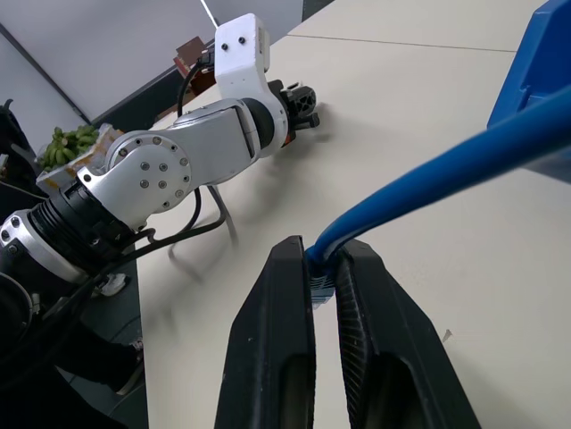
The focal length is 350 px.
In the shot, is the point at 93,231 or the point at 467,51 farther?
the point at 467,51

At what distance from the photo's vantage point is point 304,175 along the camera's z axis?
13.24 inches

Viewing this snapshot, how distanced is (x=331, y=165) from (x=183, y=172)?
139mm

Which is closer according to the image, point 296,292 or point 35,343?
point 296,292

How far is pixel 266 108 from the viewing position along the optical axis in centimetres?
29.9

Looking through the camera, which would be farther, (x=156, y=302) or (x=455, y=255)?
(x=156, y=302)

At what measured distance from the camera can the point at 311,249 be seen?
0.282 feet

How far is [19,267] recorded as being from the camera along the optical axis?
0.23 metres

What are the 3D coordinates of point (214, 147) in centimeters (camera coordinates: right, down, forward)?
(-5.2, -5.3, 26.6)

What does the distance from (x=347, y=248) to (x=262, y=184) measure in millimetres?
278

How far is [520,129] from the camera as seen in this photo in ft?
0.14

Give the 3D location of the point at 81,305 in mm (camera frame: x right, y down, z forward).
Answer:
(-146, 63, 253)

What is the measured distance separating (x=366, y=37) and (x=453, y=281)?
1.386 feet

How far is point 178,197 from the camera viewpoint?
26.0cm

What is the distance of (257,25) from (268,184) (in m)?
0.14

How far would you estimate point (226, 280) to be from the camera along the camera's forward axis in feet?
0.93

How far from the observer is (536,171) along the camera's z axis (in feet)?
0.70
